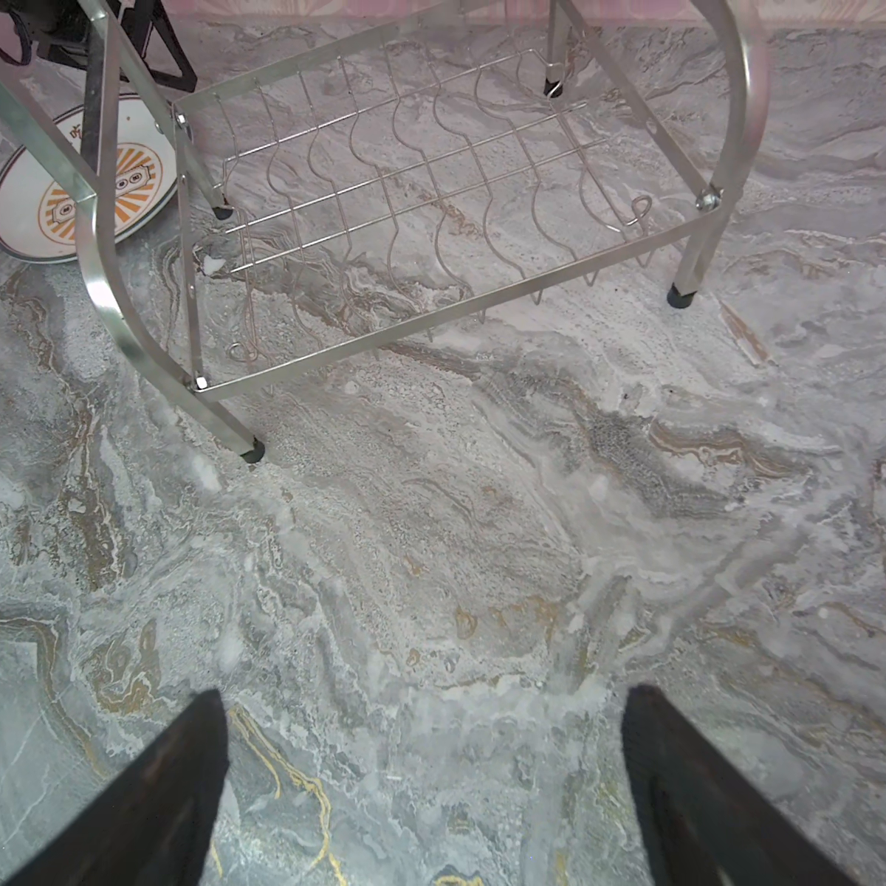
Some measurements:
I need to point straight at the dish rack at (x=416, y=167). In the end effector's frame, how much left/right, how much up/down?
Left by 0.007 m and up by 0.088 m.

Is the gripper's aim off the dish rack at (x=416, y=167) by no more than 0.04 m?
No.

